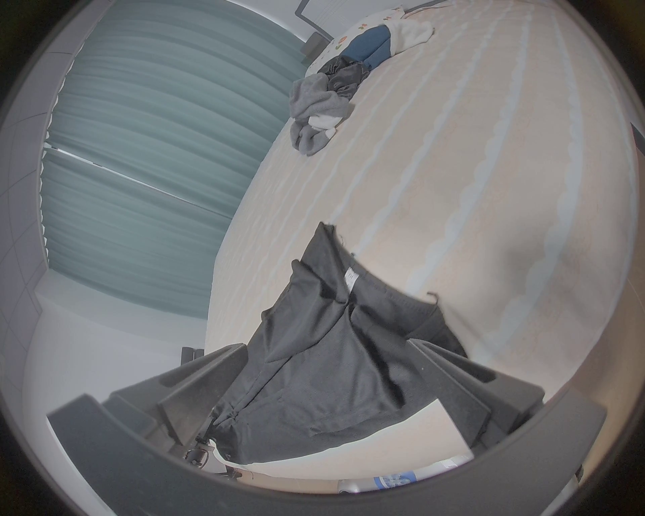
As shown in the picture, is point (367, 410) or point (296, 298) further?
point (296, 298)

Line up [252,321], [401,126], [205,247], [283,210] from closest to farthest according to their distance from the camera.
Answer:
[401,126], [252,321], [283,210], [205,247]

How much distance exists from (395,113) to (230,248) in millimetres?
918

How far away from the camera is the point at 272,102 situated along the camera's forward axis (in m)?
1.084

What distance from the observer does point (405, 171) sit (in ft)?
0.572

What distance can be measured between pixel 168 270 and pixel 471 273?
7.712 feet

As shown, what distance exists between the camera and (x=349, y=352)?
0.479 feet

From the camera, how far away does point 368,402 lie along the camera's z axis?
0.115m

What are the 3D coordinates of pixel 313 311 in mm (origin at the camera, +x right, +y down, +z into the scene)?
(-10, 59, 190)

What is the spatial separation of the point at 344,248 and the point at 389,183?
9.5 centimetres

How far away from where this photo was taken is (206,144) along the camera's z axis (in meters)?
1.084

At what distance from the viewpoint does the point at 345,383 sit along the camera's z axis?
13.7 cm

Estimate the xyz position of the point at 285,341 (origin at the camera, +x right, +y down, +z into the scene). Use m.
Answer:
(-0.049, 0.110, 0.218)

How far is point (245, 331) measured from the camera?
0.393 m

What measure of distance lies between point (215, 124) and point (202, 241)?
1.094 metres

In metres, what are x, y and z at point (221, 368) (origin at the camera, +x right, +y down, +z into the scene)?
(-0.046, 0.049, 0.064)

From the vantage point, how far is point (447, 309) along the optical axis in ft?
0.358

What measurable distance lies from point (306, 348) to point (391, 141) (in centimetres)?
29.1

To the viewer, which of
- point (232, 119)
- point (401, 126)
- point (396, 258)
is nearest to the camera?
point (396, 258)

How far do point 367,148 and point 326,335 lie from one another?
0.265 meters

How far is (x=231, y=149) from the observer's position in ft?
3.923

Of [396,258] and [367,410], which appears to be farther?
[396,258]

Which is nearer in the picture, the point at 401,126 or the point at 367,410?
the point at 367,410
